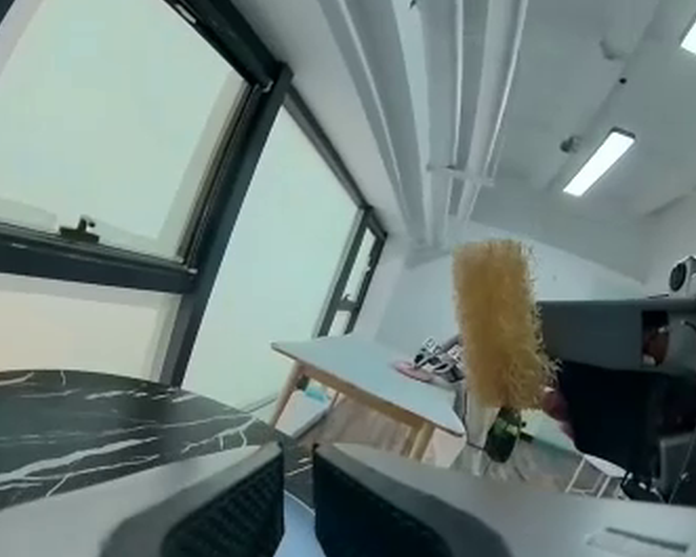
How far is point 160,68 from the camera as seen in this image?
2.377 ft

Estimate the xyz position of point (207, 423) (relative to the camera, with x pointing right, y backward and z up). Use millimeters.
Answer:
(-269, -543, -286)

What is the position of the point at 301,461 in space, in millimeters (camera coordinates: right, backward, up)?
(-81, -551, -353)

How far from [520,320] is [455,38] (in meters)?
1.238

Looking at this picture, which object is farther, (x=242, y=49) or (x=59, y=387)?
(x=242, y=49)

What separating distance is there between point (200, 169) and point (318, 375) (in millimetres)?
902

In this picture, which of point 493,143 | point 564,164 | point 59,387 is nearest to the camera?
point 59,387

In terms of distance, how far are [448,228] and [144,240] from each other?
10.514 ft

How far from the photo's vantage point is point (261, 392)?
2.032 meters

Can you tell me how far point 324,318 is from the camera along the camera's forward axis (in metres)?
2.673

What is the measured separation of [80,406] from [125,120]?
74.6cm

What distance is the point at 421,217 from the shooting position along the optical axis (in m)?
3.211

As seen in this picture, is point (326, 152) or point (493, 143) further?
point (326, 152)

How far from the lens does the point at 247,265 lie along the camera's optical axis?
4.710 ft

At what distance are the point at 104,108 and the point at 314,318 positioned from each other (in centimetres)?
210.1

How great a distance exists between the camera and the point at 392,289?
3.652 meters

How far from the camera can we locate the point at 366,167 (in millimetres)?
1939

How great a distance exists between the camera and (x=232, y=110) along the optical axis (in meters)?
1.039

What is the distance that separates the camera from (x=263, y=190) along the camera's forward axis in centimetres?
138.2

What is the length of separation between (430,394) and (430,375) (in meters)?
0.330

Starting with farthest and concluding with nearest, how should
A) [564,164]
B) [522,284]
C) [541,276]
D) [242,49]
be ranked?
[541,276], [564,164], [242,49], [522,284]

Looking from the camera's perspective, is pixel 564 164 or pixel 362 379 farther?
pixel 564 164

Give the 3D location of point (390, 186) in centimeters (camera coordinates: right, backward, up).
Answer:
(29.0, -212.0, 62.3)
